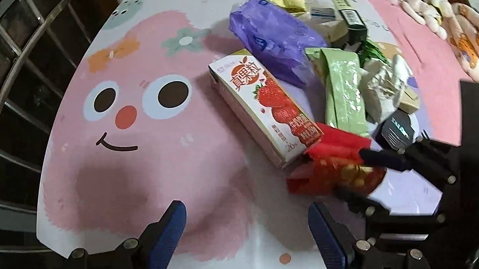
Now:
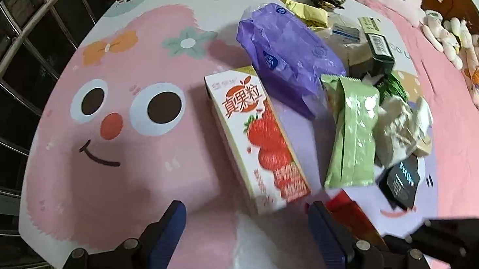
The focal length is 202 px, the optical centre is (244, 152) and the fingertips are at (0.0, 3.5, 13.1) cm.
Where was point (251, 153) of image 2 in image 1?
[266, 112]
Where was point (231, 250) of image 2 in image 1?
[251, 207]
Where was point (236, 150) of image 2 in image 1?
[252, 112]
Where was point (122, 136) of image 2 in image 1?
[137, 123]
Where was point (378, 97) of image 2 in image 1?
[357, 60]
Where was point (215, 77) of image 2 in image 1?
[218, 63]
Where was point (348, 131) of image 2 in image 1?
[336, 90]
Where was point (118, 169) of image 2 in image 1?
[136, 152]
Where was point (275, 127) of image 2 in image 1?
[278, 89]
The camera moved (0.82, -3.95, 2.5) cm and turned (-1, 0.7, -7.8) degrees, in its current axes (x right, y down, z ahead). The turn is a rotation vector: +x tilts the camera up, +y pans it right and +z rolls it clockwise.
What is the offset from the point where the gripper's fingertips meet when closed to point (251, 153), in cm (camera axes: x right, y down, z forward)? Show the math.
In image 1: (266, 112)
Lens distortion: small
Without the rotation = (266, 112) rotated by (1, -0.7, 7.8) degrees = (269, 112)
Parallax in y = 112 - 153 = -41 px
Pixels from centre = 112 - 152 = -40 px
Depth = (focal length * move down - pixels from centre * move ahead) / parallax = (202 * (-3.95) - (-40) * 2.5) / (-41) = (-797.9 - (-100)) / (-41) = -697.9 / (-41) = 17.0 cm
Right of the camera = (x - centre x) * depth / focal length = (251 - 244) * 17.0 / 202 = 0.6 cm
Down from the camera = (y - centre y) * depth / focal length = (153 - 152) * 17.0 / 202 = 0.1 cm
Offset = (right, down, depth) - fingertips = (0.6, 0.1, 17.0) - (0.0, 3.5, 13.1) = (0.6, -3.4, 3.9) cm
Between the fingers? no
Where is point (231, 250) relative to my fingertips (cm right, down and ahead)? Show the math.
In image 1: (251, 207)
Lens distortion: too large to triangulate
Depth ≈ 17.7 cm
Right of the camera ≈ -1.3 cm
Down from the camera ≈ 9.4 cm
Offset = (right, down, depth) - fingertips = (-1.3, 9.4, 17.7) - (0.0, 3.5, 13.1) = (-1.3, 5.9, 4.6) cm
Between the fingers? no
